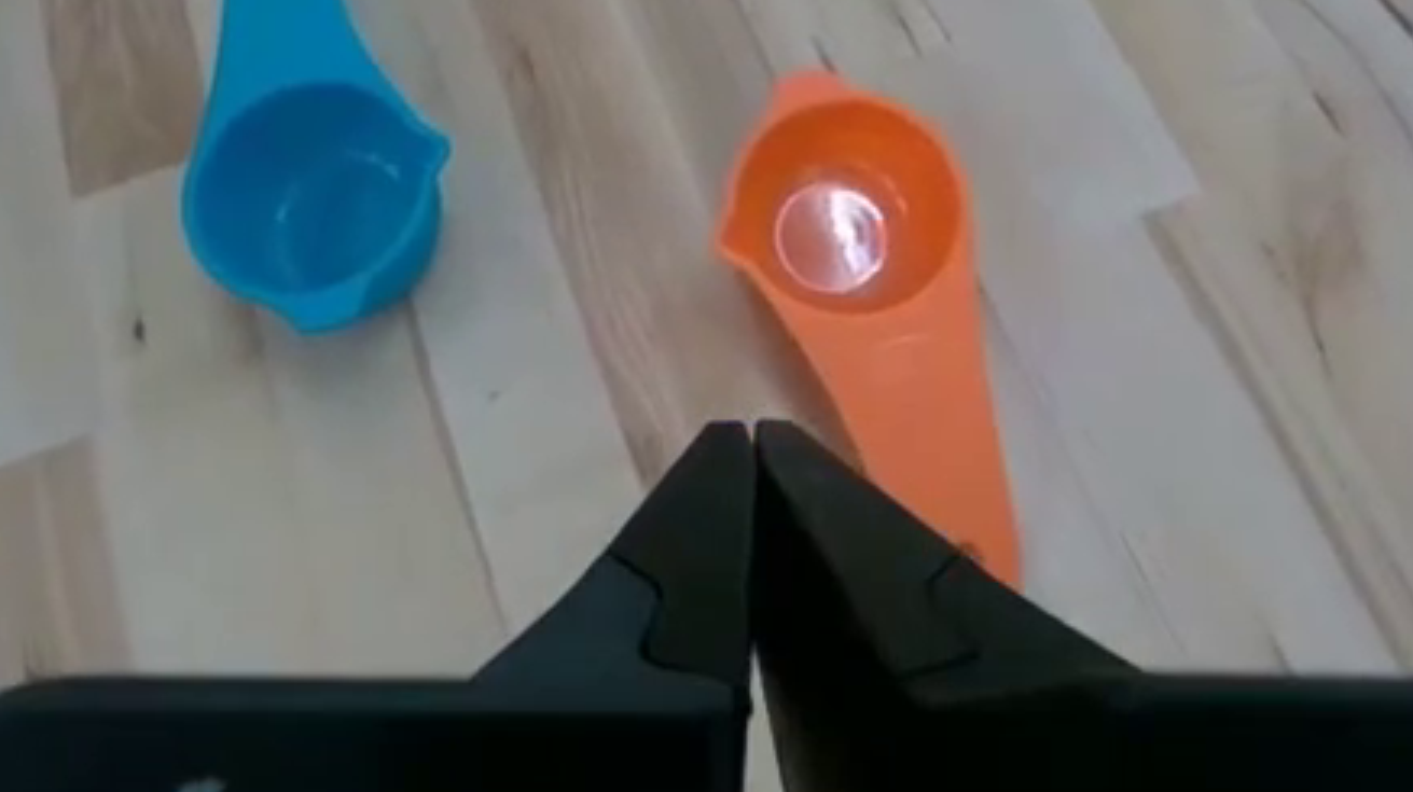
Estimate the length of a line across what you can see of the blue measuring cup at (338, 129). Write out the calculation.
True span ≈ 6.8 cm
Edge pixels: (207, 104), (448, 151)
Span in the image = √((448 − 207)² + (151 − 104)²) = 246 px
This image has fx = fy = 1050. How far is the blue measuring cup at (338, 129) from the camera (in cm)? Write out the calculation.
Distance = focal length × true span ÷ span in the image = 1050 × 6.8 ÷ 246 = 29.0 cm
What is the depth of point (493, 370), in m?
0.29
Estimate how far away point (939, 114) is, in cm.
30.6
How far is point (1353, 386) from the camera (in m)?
0.27
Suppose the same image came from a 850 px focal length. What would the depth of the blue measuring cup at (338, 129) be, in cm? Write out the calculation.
Distance = focal length × true span ÷ span in the image = 850 × 6.8 ÷ 246 = 23.5 cm
